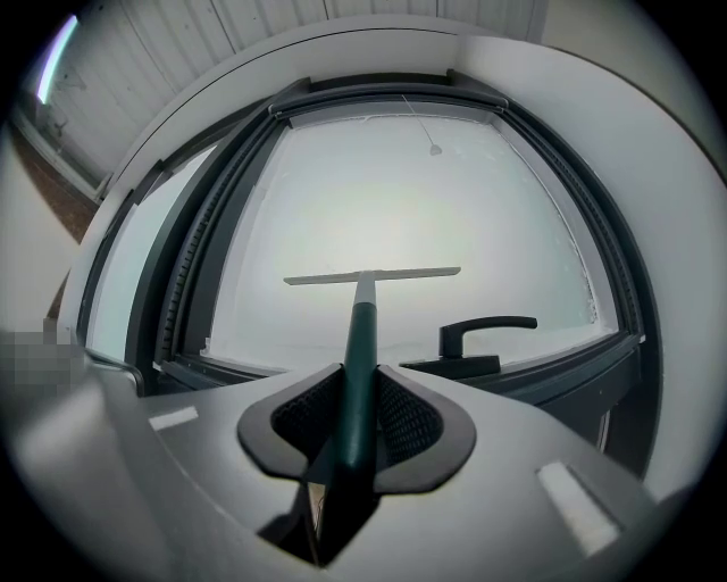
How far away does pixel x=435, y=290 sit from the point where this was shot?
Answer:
About 223 millimeters.
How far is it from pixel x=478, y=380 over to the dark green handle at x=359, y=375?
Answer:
About 128 millimeters.
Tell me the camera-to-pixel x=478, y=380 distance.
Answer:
About 138 millimeters.
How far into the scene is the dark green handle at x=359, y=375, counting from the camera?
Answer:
About 96 millimeters.
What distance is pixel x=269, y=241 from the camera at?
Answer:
About 278 millimeters.
